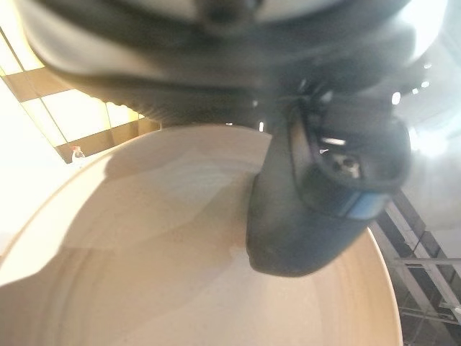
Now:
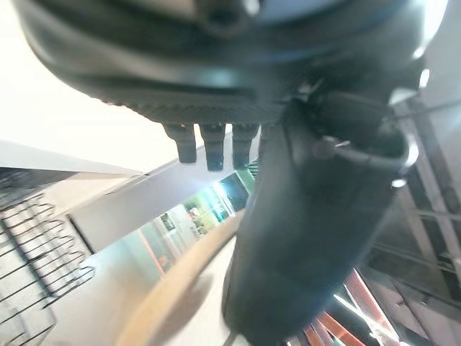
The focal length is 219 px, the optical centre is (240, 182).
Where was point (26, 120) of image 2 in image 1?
out of view
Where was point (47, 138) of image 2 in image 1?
out of view
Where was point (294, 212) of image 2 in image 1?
moved
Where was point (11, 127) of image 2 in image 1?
out of view
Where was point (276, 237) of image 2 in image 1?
moved
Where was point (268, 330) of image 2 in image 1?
out of view
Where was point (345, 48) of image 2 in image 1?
on the gripper
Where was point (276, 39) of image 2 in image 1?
on the gripper
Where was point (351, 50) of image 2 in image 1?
on the gripper
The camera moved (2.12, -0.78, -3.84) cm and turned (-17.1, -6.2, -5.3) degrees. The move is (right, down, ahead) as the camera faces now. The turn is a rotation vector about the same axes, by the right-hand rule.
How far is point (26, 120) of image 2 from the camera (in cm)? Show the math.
Match in image 1: out of view, so can't triangulate
Estimated depth ≈ 18.8 cm
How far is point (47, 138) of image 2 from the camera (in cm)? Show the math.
Match in image 1: out of view, so can't triangulate
Estimated depth ≈ 20.8 cm
